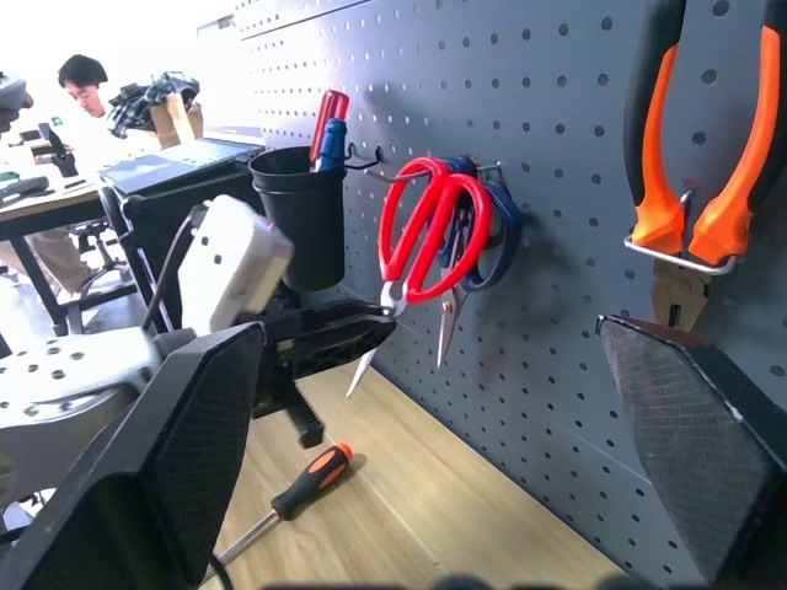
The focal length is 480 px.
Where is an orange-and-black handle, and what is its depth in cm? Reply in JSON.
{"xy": [326, 467], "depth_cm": 44.0}
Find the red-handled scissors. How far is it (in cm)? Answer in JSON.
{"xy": [433, 212], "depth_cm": 29.4}
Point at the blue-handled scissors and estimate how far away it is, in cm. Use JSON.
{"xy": [507, 239], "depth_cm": 30.0}
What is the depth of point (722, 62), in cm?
18.4
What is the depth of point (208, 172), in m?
0.843
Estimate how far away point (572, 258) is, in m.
0.297
